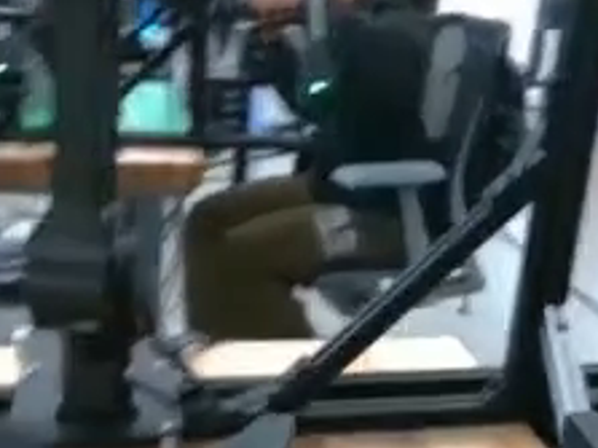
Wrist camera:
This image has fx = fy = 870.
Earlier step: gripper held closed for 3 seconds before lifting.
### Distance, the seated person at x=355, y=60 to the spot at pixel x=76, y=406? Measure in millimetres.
1347

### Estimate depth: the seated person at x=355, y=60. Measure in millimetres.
1887

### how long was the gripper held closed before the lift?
3 seconds

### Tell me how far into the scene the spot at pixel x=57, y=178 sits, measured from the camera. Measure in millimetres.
612

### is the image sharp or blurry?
Blurry

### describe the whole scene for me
Someone in dark clothing and brownish trousers is sitting in an office chair, seen past a dark metal frame. A diagonal black bar crosses the foreground, with a wooden surface off to the left. The background is cluttered with blurry equipment and some green and blue patches.

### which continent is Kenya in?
Africa

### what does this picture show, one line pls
A blurry view through a black frame of a person sitting on an office chair in a cluttered workspace.

